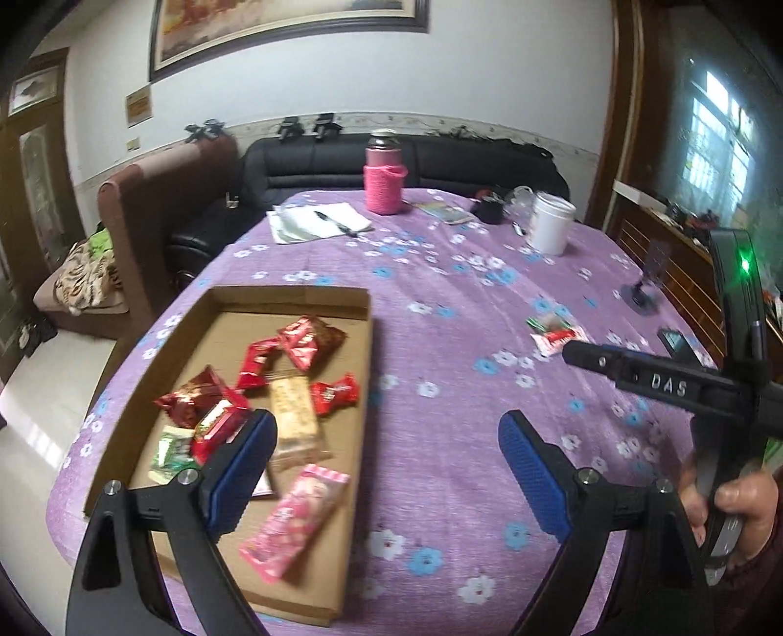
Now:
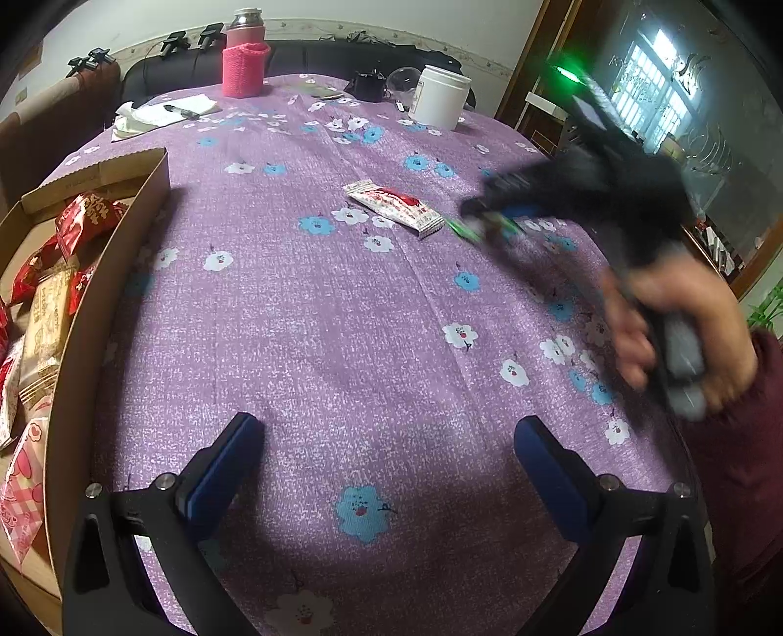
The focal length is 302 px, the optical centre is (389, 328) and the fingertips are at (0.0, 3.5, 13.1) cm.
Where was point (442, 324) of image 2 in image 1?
[561, 435]
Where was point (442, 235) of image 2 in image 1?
[562, 372]
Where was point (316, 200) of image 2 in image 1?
[482, 344]
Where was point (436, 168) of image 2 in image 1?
[556, 309]
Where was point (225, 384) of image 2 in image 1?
[447, 468]
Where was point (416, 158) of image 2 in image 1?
[541, 301]
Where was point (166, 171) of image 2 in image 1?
[370, 307]
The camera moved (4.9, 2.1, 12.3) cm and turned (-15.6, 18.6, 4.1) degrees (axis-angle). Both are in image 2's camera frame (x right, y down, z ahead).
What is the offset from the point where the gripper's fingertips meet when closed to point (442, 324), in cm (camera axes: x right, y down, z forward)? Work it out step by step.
Same point in image 1: (561, 435)
Lens distortion: too large to triangulate
Depth ≈ 16.8 cm
Right of the camera = (x − centre x) × depth / focal length = (442 − 389) × 16.8 / 302 = 2.9 cm
Down from the camera = (y − centre y) × depth / focal length = (324 − 328) × 16.8 / 302 = -0.2 cm
Offset = (right, down, depth) − fingertips = (2.9, -0.2, 16.8) − (0.0, 3.5, 13.1) = (2.9, -3.7, 3.7) cm
Would closing now pinch that exact spot? no
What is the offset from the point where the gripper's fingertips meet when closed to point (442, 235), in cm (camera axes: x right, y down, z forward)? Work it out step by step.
Same point in image 1: (562, 372)
Lens distortion: too large to triangulate
Depth ≈ 22.1 cm
Right of the camera ≈ 4.1 cm
Down from the camera ≈ -7.2 cm
Offset = (right, down, depth) − fingertips = (4.1, -7.2, 22.1) − (0.0, 3.5, 13.1) = (4.1, -10.7, 9.0) cm
Would closing now pinch that exact spot? no
